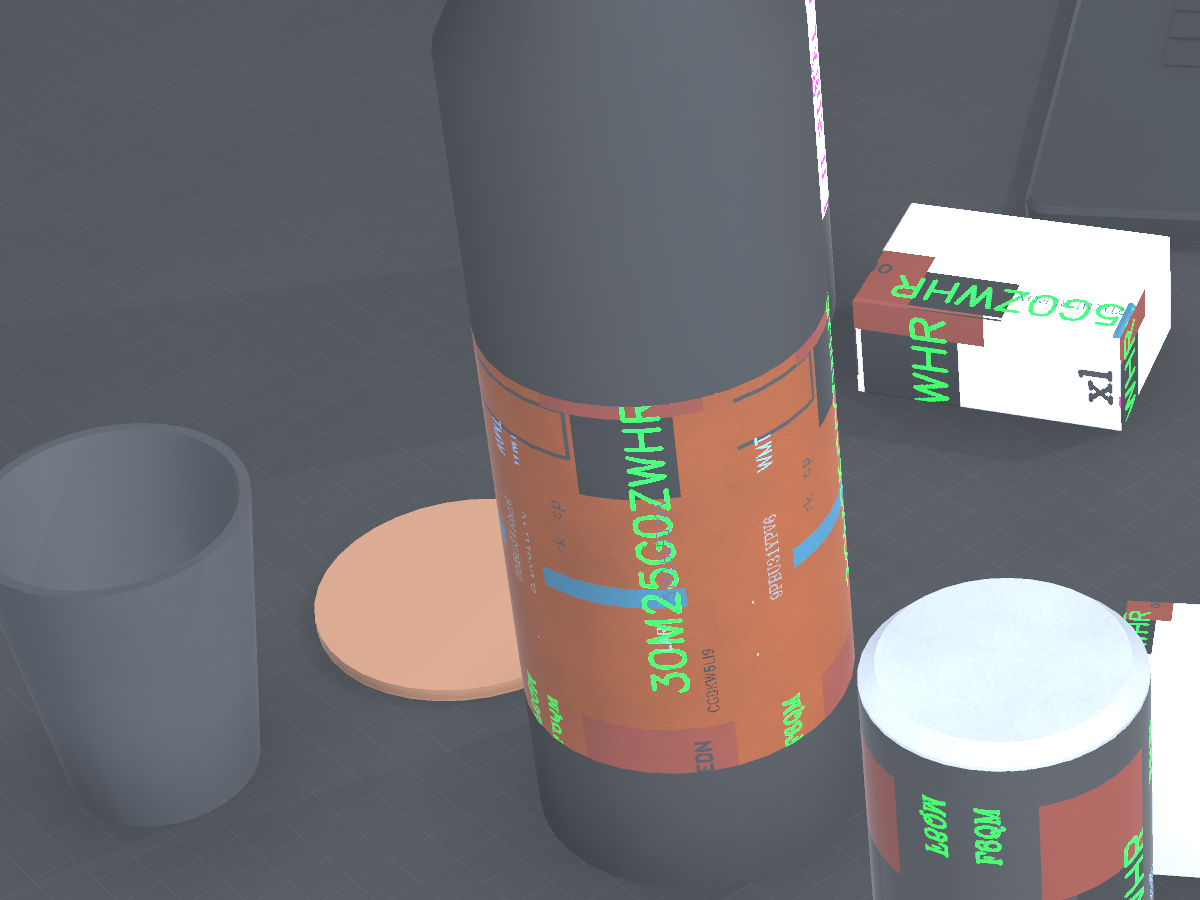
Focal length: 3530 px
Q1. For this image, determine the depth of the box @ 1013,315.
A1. 106.0 centimeters

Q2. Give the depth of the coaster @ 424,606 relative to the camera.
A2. 102.5 centimeters

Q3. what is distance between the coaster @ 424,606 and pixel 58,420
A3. 16.9 centimeters

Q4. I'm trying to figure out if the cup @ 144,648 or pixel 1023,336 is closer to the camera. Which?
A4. the cup @ 144,648

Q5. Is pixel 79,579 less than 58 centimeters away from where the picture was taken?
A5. no

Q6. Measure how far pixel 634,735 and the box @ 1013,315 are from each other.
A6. 23.0 centimeters

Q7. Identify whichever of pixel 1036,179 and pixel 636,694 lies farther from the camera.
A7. pixel 1036,179

